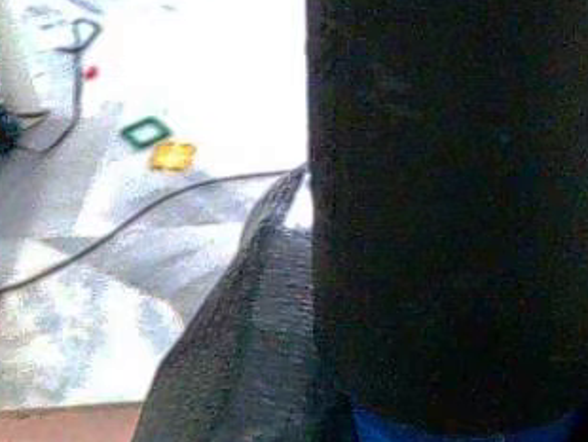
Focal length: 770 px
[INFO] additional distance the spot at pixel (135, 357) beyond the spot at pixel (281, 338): 98 cm
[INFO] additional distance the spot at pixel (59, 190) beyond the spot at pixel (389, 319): 124 cm
